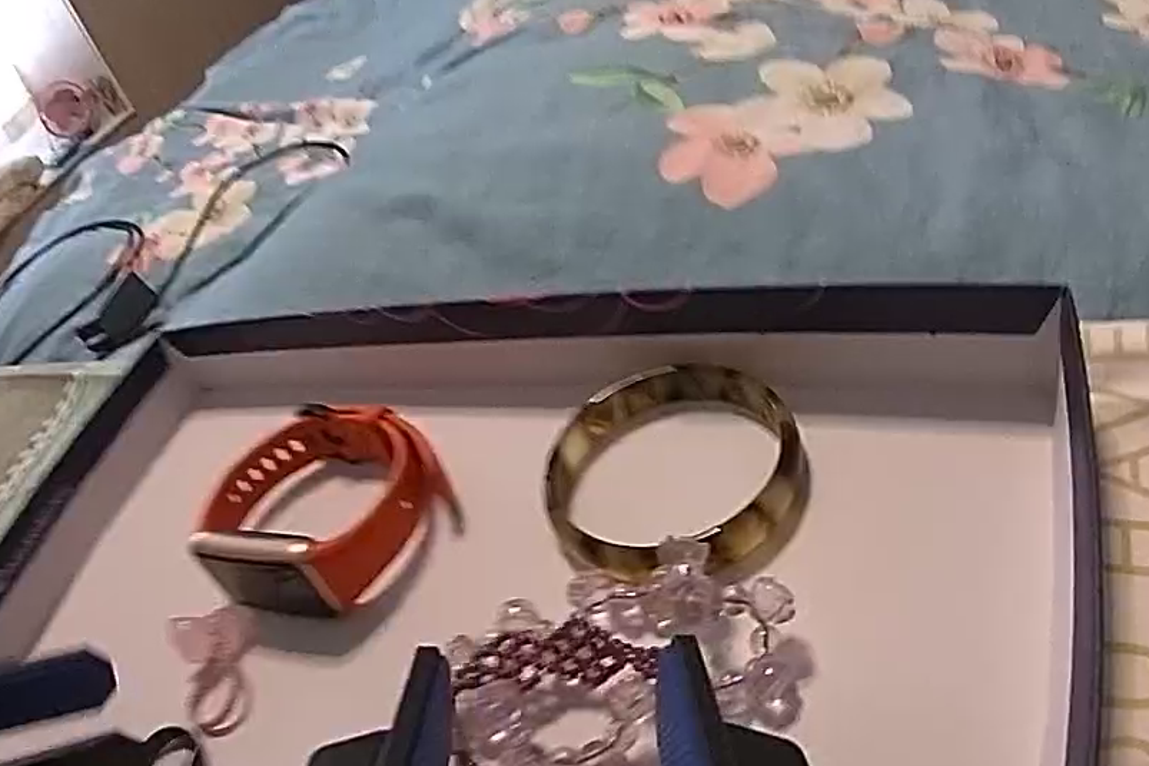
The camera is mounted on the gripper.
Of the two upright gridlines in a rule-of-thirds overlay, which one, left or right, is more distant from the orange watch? right
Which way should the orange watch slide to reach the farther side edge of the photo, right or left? right
